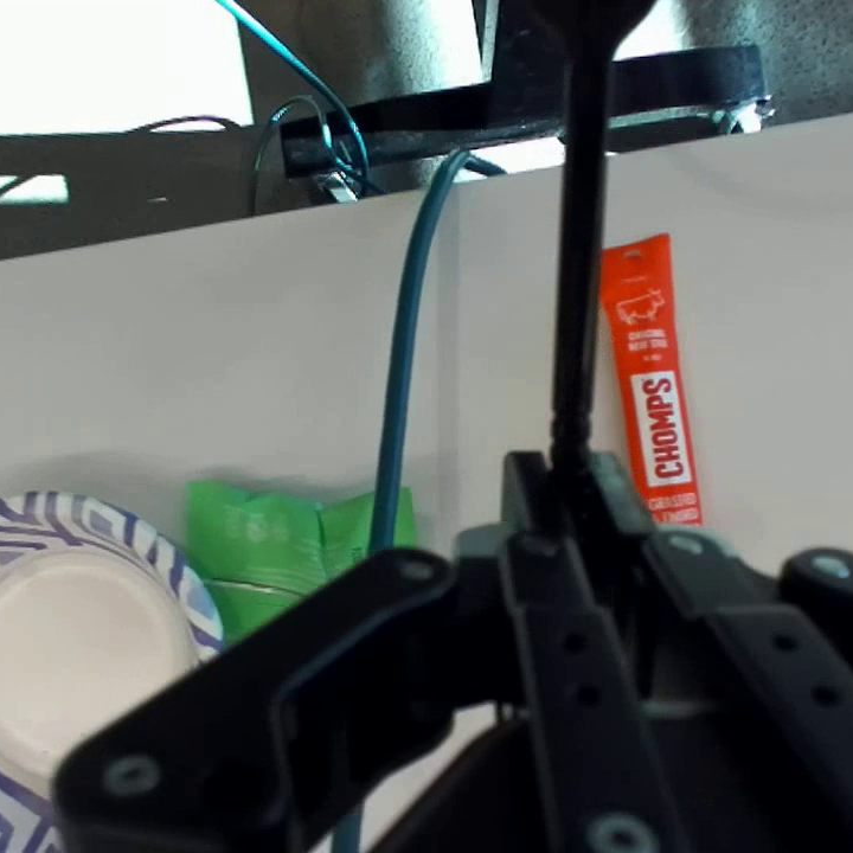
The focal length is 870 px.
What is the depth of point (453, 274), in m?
0.371
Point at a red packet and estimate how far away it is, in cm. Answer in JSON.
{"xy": [637, 264], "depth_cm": 35.9}
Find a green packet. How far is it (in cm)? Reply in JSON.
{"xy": [275, 543], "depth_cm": 35.2}
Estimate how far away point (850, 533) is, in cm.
35.5
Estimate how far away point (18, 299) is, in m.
0.379
